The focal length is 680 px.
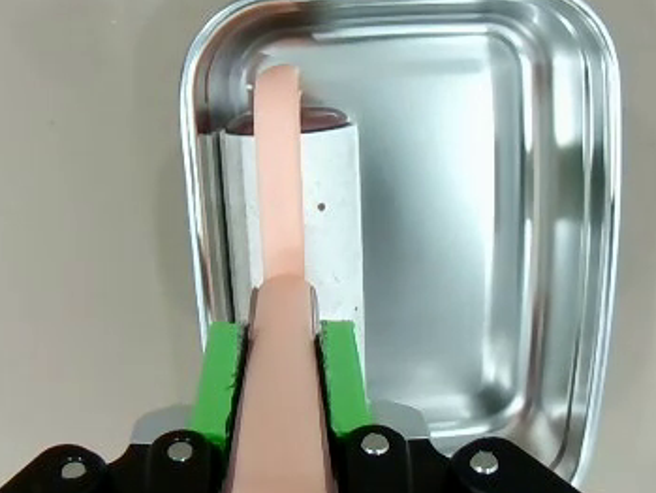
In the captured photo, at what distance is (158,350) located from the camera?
270mm

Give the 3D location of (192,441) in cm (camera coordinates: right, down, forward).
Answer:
(-2.1, 3.2, 10.6)

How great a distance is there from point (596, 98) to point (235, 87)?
116 mm

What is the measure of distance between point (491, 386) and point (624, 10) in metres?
0.157

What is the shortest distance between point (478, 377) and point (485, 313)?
0.028m

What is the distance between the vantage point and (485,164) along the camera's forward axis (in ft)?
0.814

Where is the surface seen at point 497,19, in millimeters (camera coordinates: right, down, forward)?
(60, -77, 223)

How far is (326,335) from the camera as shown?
0.143 m

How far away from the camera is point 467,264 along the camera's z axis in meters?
0.259

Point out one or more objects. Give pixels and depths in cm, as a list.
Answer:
- pink handle (279,341): 14.0 cm
- white block (322,219): 20.4 cm
- pan (557,190): 23.6 cm

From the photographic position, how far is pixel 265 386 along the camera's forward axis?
0.124m

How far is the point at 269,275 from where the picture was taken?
17.2 centimetres

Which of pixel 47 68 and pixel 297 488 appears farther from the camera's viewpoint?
pixel 47 68

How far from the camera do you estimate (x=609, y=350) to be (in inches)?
10.71

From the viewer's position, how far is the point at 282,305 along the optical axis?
0.506 ft

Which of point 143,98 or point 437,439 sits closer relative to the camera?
point 143,98

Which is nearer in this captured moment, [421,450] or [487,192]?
[421,450]

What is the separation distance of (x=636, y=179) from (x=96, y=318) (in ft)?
0.730
